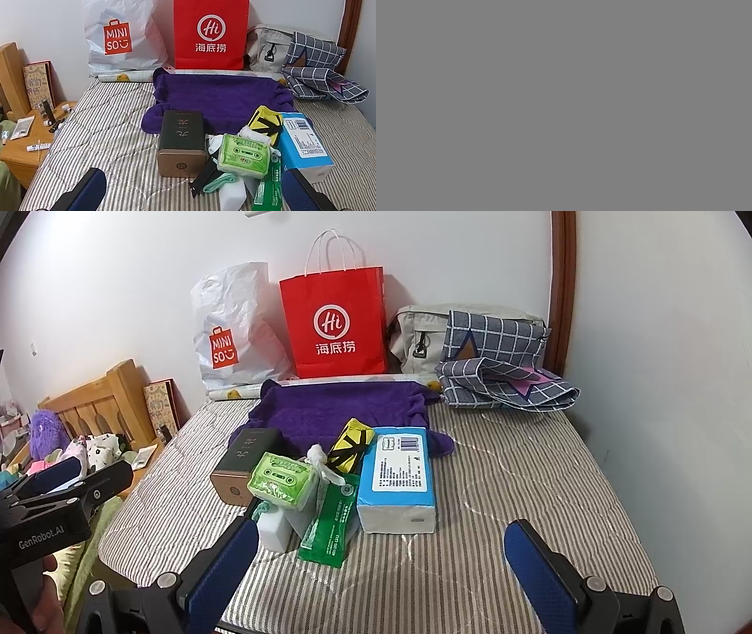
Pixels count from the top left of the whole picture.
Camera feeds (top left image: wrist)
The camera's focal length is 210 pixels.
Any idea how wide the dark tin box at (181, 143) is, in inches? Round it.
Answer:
approximately 3 in
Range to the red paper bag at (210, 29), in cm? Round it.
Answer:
approximately 60 cm
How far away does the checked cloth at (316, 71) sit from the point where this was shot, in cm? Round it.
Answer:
approximately 49 cm
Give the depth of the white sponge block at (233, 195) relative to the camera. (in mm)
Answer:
approximately 285 mm
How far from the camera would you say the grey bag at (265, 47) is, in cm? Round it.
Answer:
approximately 65 cm
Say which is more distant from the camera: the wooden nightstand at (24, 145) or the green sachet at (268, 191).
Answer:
the wooden nightstand
